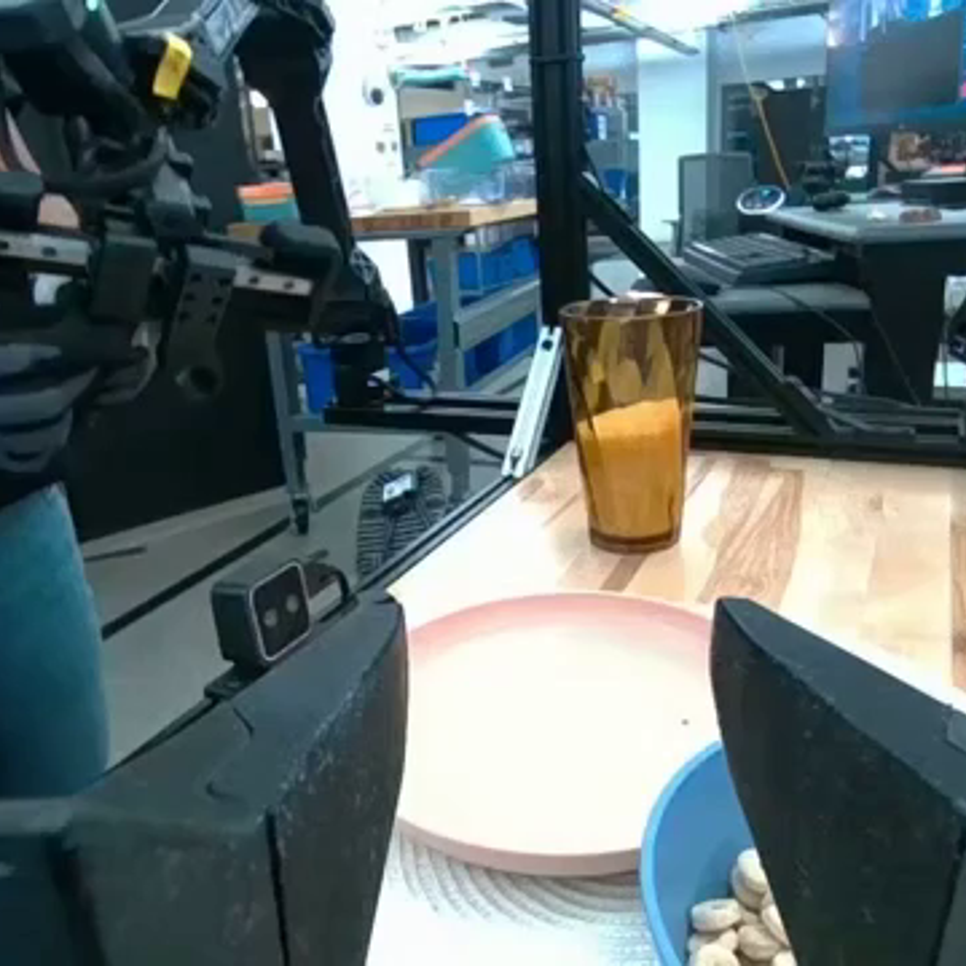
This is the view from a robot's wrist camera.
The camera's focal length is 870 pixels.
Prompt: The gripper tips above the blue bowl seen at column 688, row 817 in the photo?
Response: Yes.

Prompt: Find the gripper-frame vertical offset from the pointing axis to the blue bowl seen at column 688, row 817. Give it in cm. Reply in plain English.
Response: Just 13.8 centimeters down.

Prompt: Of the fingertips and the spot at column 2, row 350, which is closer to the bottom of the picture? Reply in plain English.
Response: The fingertips are nearer the bottom of the picture than the spot at column 2, row 350.

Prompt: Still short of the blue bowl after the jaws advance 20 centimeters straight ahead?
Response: no

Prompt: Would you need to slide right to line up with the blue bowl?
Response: yes

